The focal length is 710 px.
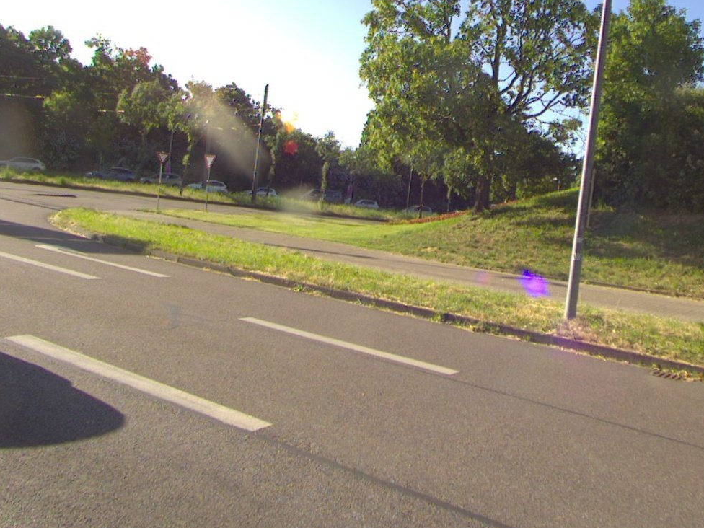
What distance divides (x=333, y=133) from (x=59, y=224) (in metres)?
36.0

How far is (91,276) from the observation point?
1125 cm

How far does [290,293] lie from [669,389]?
20.5ft

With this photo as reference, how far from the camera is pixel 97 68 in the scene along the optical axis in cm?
7654

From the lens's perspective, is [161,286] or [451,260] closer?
[161,286]

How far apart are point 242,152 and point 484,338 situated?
70.5 meters

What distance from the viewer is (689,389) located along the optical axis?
8.00m

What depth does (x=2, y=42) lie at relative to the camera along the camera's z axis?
6711cm

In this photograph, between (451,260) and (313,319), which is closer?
(313,319)

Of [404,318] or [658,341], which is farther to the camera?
[404,318]

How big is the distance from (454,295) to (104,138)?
222ft

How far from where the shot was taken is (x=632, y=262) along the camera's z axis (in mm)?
17860

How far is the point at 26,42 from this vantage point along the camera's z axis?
7496cm

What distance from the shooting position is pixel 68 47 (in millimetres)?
76494

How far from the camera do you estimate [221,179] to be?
260 ft

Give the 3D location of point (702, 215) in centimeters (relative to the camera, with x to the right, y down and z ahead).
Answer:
(1005, -133, 1992)

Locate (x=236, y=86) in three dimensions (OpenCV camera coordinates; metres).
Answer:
(-12.70, -18.94, 78.39)

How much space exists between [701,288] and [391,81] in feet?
35.3

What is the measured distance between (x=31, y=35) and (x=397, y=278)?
74399 mm

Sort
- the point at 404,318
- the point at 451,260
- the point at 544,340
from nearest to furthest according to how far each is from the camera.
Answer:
the point at 544,340
the point at 404,318
the point at 451,260

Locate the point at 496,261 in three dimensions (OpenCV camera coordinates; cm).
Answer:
(402, -8, 1957)

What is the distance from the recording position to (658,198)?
68.7 ft

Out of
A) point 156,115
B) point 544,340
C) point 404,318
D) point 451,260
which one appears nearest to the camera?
point 544,340
